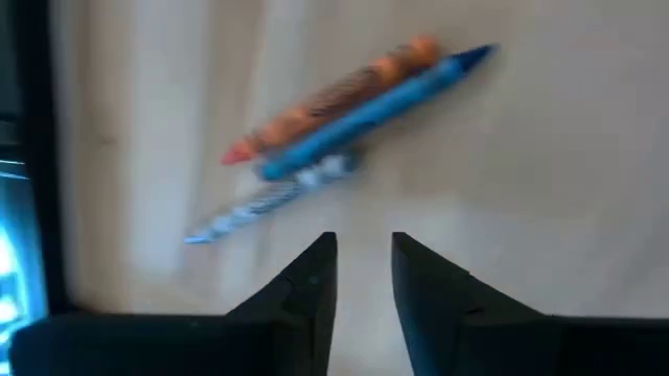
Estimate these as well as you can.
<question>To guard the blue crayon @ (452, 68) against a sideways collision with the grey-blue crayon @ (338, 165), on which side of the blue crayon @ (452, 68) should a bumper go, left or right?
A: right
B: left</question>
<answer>B</answer>
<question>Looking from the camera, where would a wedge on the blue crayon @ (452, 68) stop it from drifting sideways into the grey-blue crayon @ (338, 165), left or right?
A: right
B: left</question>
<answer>B</answer>
